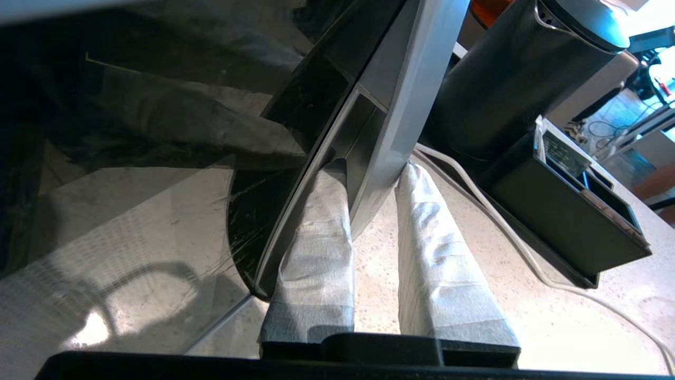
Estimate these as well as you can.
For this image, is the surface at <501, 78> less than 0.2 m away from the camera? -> No.
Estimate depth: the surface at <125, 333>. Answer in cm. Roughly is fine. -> 22 cm.
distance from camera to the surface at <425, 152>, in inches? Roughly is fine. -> 17 in.
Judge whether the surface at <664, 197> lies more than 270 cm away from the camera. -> No.
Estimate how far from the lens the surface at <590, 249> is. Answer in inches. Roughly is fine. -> 15 in.
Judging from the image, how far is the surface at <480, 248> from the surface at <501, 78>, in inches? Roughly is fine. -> 8 in.
